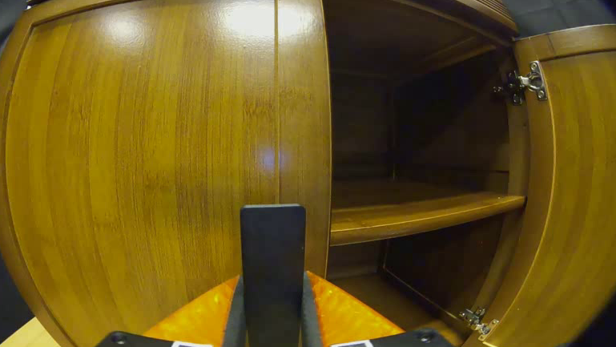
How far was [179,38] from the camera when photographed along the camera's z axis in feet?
0.408

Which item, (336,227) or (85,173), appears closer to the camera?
(85,173)

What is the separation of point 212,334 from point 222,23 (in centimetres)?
19.1

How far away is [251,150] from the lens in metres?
0.144

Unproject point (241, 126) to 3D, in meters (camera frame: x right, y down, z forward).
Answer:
(-0.038, -0.031, 0.141)

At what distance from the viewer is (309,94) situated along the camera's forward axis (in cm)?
15.3

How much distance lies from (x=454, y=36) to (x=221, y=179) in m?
0.323

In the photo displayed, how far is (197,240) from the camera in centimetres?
13.8

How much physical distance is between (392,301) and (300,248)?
43.1 centimetres

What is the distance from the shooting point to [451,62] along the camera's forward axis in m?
0.325

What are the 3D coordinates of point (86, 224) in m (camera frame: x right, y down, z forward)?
(-0.137, 0.040, 0.114)

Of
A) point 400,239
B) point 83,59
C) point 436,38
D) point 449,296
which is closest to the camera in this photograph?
point 83,59

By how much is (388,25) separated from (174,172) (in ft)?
0.922

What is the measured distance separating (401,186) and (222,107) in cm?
34.7

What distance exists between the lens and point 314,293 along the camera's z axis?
118mm

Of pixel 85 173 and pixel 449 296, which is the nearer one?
pixel 85 173

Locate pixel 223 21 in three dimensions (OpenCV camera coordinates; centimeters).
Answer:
(-5.1, -11.2, 13.1)

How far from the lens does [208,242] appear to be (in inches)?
5.52

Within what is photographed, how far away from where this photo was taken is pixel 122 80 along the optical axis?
116 millimetres

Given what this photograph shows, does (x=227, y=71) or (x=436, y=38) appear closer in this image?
(x=227, y=71)

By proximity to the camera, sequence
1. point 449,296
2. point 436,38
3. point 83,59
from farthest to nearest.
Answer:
point 449,296
point 436,38
point 83,59

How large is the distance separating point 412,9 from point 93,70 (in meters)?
0.281

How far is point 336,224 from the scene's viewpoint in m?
0.191
